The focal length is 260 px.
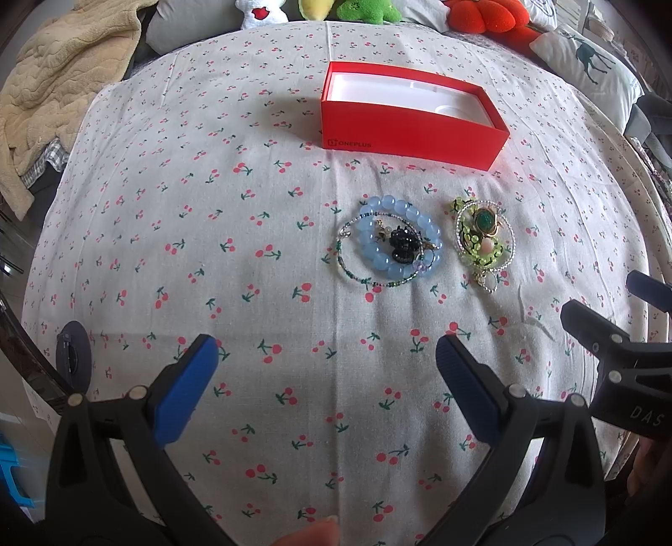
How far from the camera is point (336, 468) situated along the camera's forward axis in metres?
0.114

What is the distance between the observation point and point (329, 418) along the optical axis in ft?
0.418

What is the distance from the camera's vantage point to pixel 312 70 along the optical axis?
300 mm

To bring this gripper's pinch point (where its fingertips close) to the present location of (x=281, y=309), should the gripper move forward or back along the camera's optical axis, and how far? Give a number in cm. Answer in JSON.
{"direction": "forward", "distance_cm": 3.0}

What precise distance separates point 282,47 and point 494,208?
402mm

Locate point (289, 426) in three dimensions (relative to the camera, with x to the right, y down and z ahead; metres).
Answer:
(-0.020, 0.092, 0.126)

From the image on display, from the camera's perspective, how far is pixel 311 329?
15.4cm

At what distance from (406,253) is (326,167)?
101mm

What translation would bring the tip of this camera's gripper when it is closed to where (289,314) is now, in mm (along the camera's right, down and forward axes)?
(-22, -4, 29)

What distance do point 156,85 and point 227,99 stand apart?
0.759 feet

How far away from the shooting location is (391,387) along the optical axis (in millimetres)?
134

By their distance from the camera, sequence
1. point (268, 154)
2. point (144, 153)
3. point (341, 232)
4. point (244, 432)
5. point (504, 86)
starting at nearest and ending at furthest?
point (244, 432)
point (341, 232)
point (268, 154)
point (144, 153)
point (504, 86)

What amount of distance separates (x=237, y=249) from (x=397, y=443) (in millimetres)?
167

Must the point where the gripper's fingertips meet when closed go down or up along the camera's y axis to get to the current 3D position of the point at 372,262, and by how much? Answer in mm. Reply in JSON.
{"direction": "up", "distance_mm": 36}

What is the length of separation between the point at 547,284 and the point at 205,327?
269 millimetres

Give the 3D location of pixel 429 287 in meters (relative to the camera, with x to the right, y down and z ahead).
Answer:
(0.070, 0.016, 0.165)

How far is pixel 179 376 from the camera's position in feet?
0.233

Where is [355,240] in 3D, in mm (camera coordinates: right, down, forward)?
(22, -17, 183)

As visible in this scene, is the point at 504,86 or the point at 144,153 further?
the point at 504,86

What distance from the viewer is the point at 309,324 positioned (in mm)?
156

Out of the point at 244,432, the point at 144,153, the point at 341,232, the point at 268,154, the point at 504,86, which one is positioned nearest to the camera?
the point at 244,432

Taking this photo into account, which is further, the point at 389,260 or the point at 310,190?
the point at 310,190

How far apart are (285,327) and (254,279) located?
0.132ft

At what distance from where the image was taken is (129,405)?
0.052 meters

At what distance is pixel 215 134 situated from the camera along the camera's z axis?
0.242 meters

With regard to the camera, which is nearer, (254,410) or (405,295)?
(254,410)

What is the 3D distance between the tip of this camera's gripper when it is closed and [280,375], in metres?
0.041
